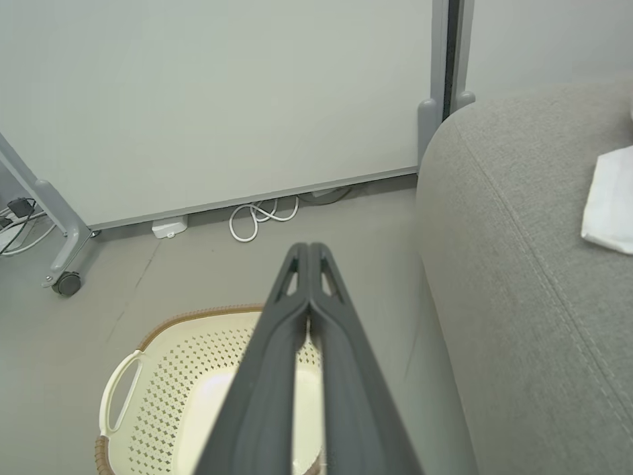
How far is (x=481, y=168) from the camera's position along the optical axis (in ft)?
1.108

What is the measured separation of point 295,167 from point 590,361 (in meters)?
0.693

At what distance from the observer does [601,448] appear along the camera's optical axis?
0.550 feet

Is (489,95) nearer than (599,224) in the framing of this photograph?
No

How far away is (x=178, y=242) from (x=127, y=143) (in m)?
0.285

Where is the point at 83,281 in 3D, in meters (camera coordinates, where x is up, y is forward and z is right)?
(-0.118, 0.855, -0.627)

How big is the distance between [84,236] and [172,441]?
0.674 m

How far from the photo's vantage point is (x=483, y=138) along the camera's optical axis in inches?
14.32

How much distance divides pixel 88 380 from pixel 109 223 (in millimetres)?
442

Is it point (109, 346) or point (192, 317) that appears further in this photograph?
point (109, 346)

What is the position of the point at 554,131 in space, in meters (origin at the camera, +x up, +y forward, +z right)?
(0.105, 0.320, 0.236)

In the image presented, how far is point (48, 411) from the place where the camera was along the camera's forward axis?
59.7 cm

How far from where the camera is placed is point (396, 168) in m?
0.810

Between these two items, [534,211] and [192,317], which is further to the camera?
[192,317]

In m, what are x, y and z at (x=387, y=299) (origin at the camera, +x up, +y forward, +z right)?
(-0.122, 0.641, 0.138)

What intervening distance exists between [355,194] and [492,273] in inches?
25.38

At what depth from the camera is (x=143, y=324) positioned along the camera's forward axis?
0.708 m

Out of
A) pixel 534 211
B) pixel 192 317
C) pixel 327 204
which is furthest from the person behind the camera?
pixel 327 204

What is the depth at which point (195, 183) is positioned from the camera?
32.35 inches

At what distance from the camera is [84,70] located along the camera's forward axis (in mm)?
630

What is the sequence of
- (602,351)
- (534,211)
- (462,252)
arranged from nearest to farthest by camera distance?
(602,351) < (534,211) < (462,252)

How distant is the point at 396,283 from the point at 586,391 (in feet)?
1.581

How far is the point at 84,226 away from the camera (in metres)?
0.904
